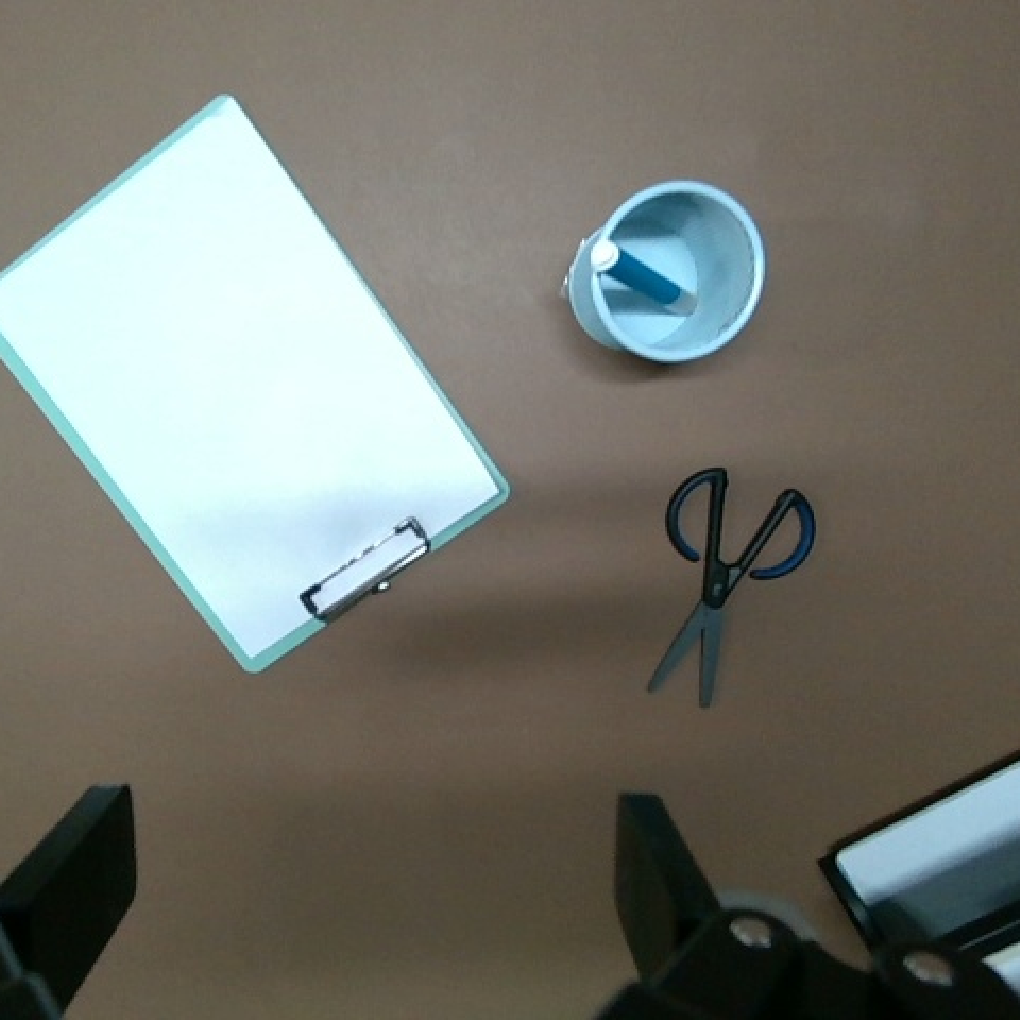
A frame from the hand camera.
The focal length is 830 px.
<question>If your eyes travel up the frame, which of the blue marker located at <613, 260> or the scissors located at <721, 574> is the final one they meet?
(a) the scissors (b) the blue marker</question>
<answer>b</answer>
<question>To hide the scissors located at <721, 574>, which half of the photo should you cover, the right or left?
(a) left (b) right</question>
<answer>b</answer>
